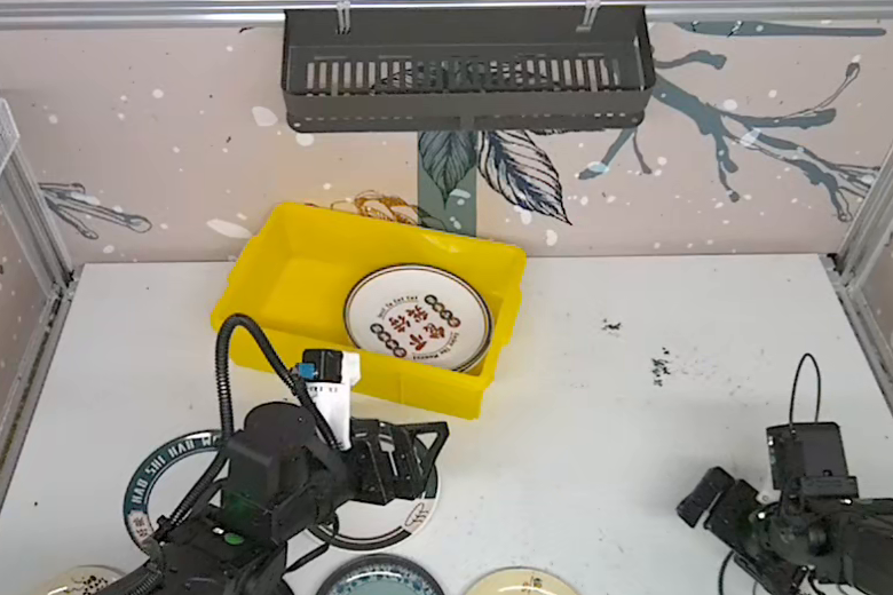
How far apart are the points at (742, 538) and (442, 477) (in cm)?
34.2
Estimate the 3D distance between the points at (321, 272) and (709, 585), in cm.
66.6
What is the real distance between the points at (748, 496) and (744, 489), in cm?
0.7
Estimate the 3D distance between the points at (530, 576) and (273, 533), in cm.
36.3
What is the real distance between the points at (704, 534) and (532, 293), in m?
0.427
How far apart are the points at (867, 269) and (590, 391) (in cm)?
51.6
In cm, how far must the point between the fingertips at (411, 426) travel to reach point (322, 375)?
13.4
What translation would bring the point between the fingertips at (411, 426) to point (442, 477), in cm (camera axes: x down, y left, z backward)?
7.9, -3.7, -15.9
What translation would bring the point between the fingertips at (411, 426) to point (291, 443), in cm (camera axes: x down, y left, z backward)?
-0.7, 9.4, 19.0
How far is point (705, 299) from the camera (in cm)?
122.2
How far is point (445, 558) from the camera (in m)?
0.942
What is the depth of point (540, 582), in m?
0.916
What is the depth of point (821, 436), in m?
0.744
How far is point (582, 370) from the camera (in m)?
1.122
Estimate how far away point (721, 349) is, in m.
1.144
